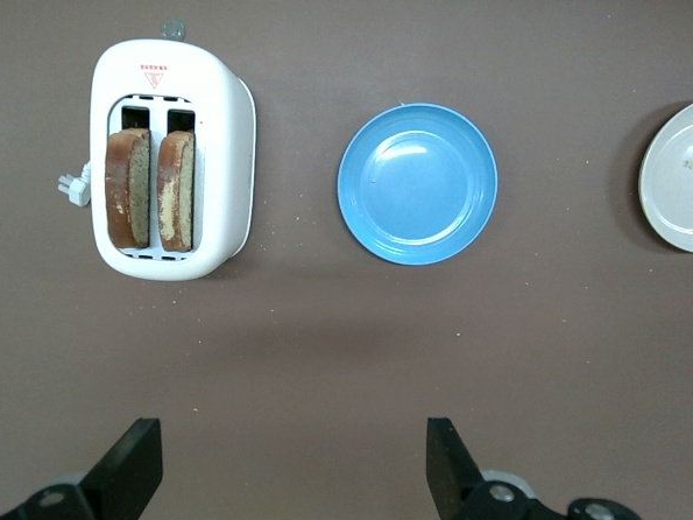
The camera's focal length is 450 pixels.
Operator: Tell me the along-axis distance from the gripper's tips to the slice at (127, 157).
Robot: The fingertips would draw level with the slice at (127, 157) after a forward move of 8.4 in.
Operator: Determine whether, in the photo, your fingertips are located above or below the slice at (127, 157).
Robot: The fingertips appear below the slice at (127, 157) in the photo.
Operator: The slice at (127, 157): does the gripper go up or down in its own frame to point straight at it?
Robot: For pointing at the slice at (127, 157), the required vertical shift in the gripper's frame is up.
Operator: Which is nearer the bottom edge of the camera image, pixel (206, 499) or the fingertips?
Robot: Pixel (206, 499) is closer to the bottom edge than the fingertips.
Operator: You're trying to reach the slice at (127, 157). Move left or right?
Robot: Horizontally, the slice at (127, 157) is offset from the gripper to the left.
